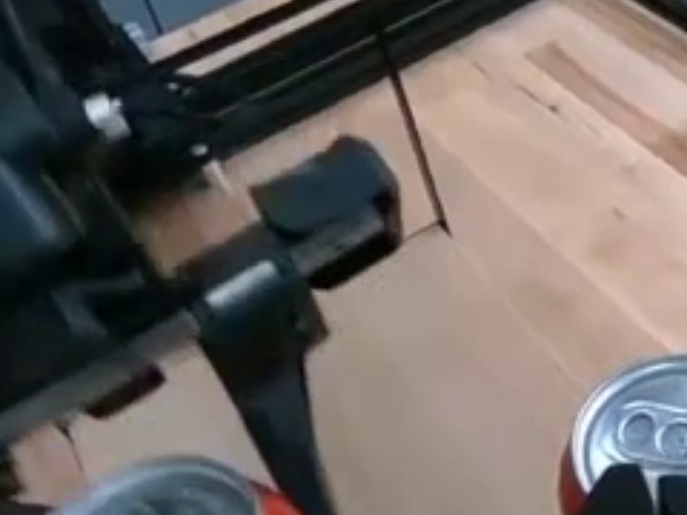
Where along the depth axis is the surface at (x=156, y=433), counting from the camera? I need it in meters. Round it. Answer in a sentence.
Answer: Looking through the camera, the surface at (x=156, y=433) is about 0.44 meters away.
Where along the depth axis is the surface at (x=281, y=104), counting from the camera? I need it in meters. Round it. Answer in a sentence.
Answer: Looking through the camera, the surface at (x=281, y=104) is about 0.67 meters away.
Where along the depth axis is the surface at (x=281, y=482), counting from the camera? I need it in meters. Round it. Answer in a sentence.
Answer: Looking through the camera, the surface at (x=281, y=482) is about 0.24 meters away.
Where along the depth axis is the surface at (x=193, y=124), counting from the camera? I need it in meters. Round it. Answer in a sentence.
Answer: Looking through the camera, the surface at (x=193, y=124) is about 0.65 meters away.
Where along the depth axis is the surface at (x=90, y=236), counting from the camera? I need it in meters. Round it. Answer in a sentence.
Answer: Looking through the camera, the surface at (x=90, y=236) is about 0.24 meters away.
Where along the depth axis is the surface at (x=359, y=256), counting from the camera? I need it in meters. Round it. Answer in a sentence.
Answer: Looking through the camera, the surface at (x=359, y=256) is about 0.27 meters away.
